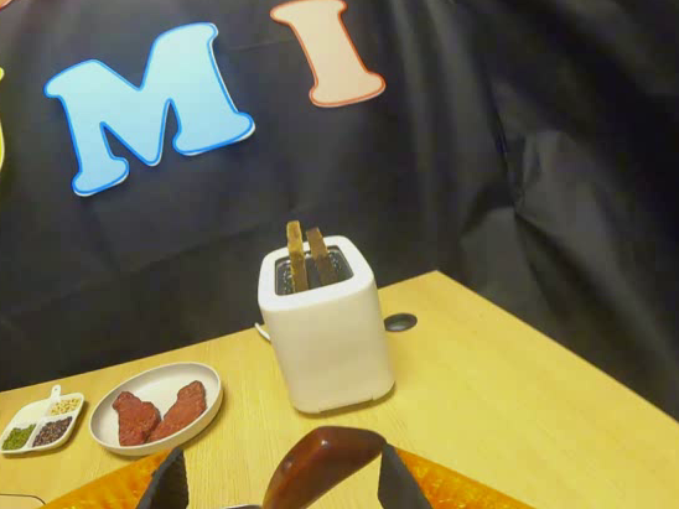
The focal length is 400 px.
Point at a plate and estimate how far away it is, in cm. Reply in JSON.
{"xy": [160, 383], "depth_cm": 58.1}
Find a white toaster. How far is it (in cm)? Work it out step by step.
Location: (326, 325)
Edges: (269, 338), (380, 311)
Size in the image = √((380 - 269)² + (338 - 311)²) = 114 px
True size ≈ 11.3 cm
Depth = focal length × true size / size in the image = 400 × 11.3 / 114 = 39.6 cm
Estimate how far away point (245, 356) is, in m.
0.627
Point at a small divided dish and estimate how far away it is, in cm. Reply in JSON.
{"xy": [40, 426], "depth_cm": 53.2}
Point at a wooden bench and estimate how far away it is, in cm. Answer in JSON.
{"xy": [551, 394], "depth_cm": 32.7}
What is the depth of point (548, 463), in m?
0.252
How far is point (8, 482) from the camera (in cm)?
40.1
